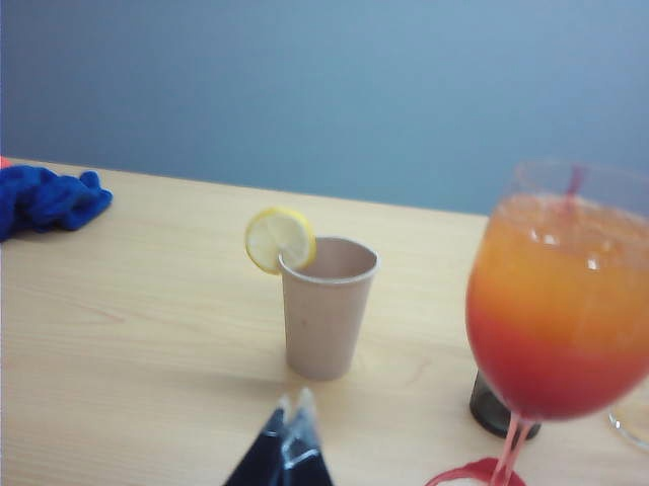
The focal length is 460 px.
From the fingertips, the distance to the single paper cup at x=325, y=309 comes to 219 mm.
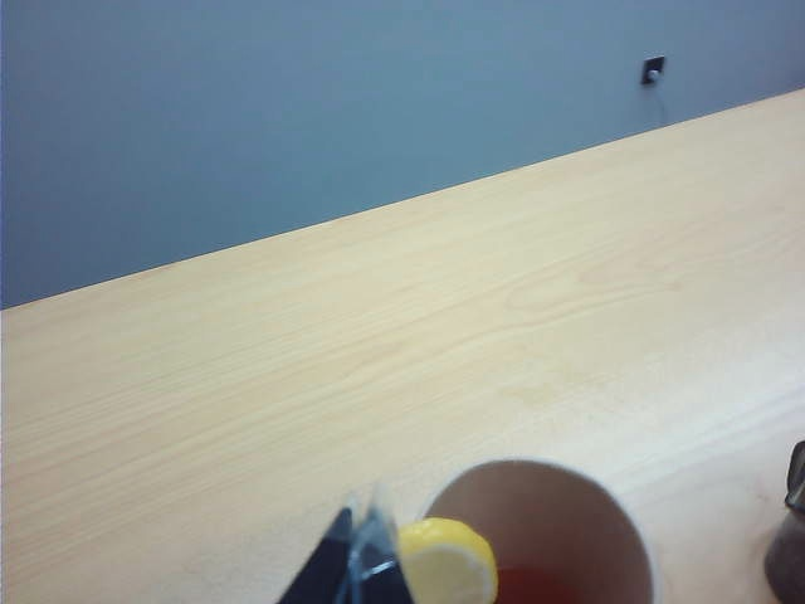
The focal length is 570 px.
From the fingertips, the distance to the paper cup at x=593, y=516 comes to 129 mm.
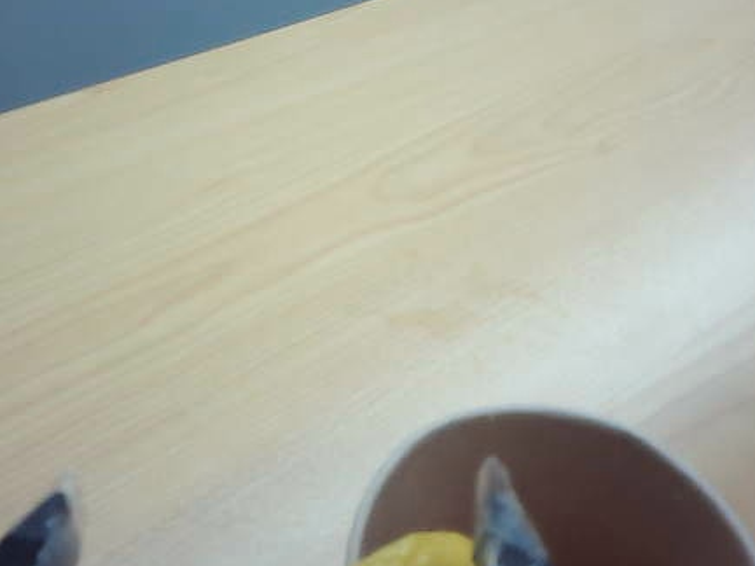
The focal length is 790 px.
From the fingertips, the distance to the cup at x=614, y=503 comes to 102 mm.
